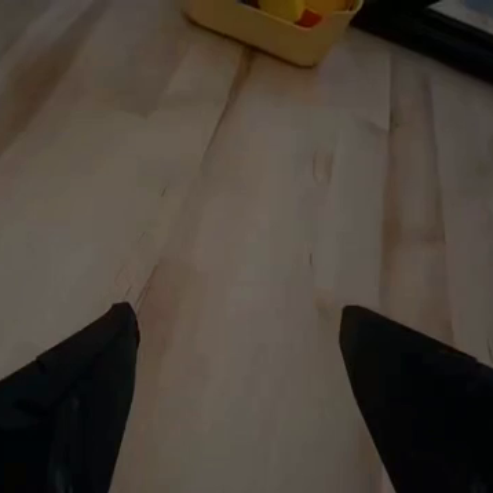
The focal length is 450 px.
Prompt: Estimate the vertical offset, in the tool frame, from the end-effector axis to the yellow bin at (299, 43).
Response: Up: 94 mm.

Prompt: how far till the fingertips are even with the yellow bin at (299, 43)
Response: Approximately 321 mm.

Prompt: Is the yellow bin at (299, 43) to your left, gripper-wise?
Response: nope

